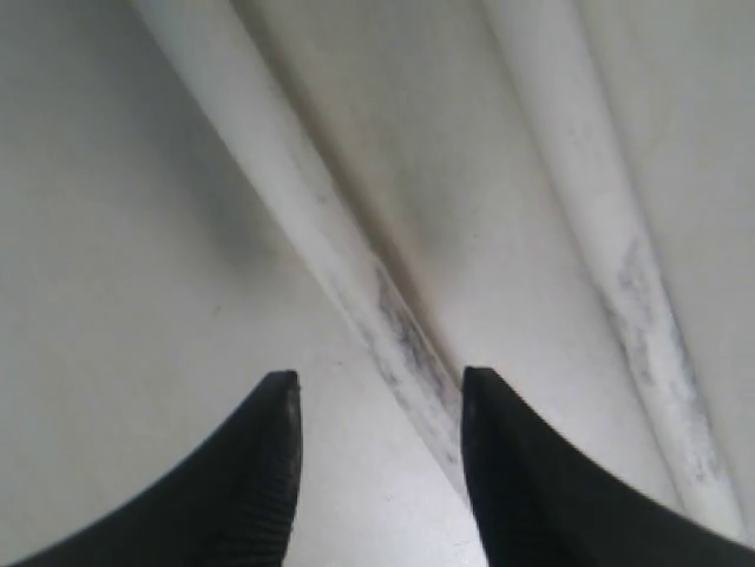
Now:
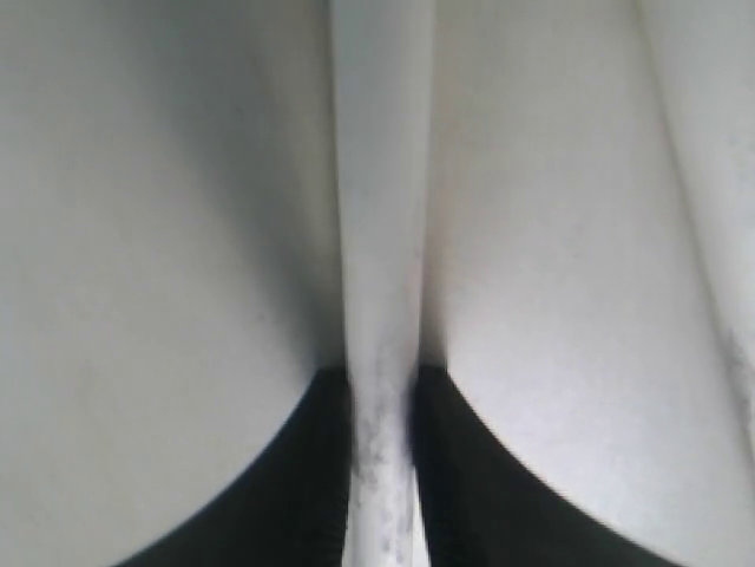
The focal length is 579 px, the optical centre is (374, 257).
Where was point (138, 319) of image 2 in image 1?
[92, 315]
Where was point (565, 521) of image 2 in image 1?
on the gripper
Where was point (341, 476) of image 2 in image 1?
on the gripper
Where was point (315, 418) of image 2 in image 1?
on the gripper
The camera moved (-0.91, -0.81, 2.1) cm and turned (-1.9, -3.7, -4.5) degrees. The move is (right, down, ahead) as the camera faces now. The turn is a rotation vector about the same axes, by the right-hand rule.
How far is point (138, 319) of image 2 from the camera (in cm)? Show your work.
Match in image 1: (92, 315)
Lens distortion: small
Without the rotation = (92, 315) rotated by (1.9, 3.7, 4.5) degrees = (135, 274)
Shift in y = 274 - 319 = -45 px
Pixels from centre = 274 - 257 = 17 px
Depth = (focal length × move down - pixels from centre × move ahead) / shift = (579 × (-0.81) - 17 × 2.1) / (-45) = (-468.99 - 35.7) / (-45) = -504.69 / (-45) = 11.2 cm
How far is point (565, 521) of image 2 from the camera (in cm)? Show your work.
Match in image 1: it moves with the camera, so can't triangulate
Depth by eye ≈ 6.7 cm
